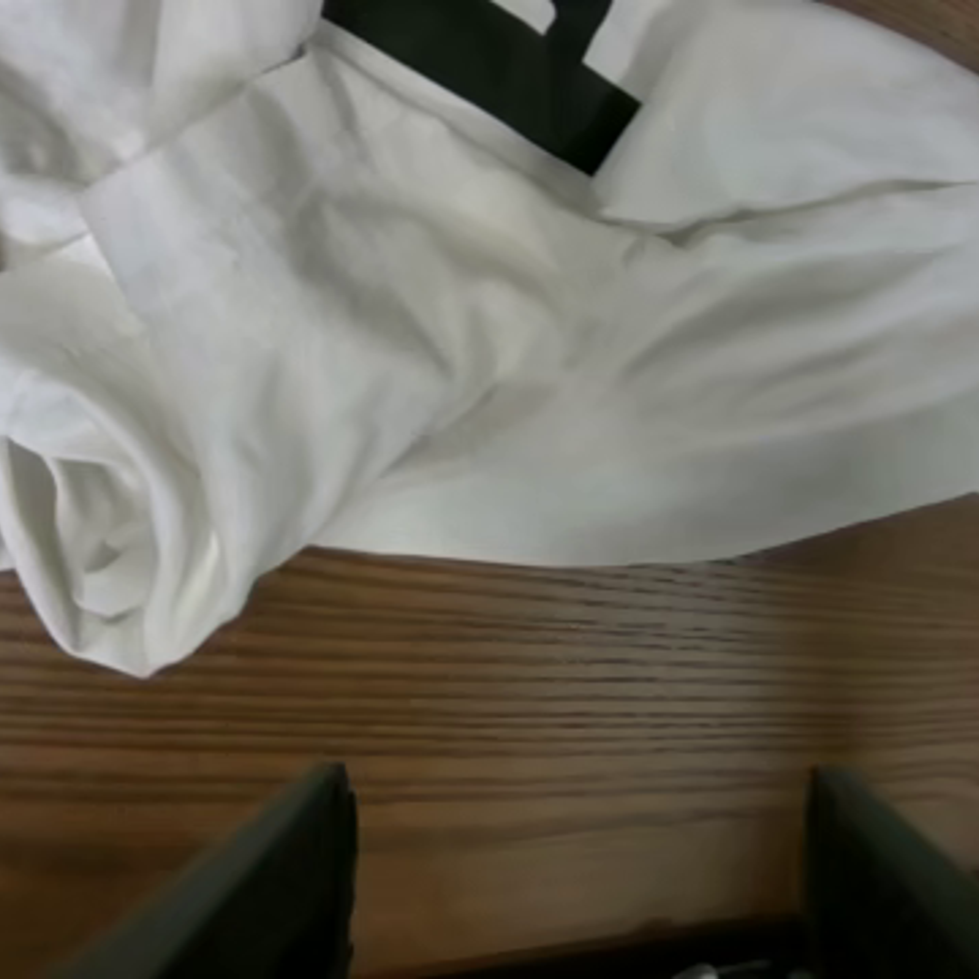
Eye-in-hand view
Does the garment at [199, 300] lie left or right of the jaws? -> Left!
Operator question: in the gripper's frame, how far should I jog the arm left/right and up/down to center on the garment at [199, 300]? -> 6.9 centimetres left; 3.3 centimetres up.
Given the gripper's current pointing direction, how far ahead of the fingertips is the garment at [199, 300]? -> 8.6 centimetres forward.
